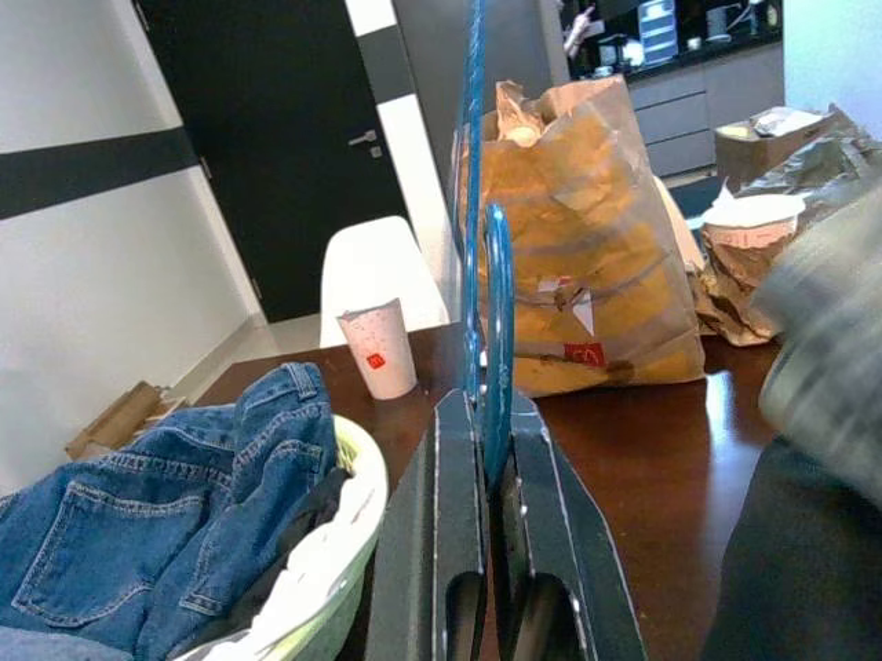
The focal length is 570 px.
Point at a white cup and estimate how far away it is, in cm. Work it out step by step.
Position in the image: (375, 331)
Edge pixels: (368, 309), (392, 398)
Size in pixels = √((392 - 368)² + (398 - 309)²) = 92 px
Physical size ≈ 11.1 cm
Distance = focal length × physical size / size in pixels = 570 × 11.1 / 92 = 68.8 cm
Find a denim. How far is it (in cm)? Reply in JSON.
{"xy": [139, 543], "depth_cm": 40.5}
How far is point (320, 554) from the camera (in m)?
0.315
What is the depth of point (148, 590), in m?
0.362
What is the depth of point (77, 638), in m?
0.306
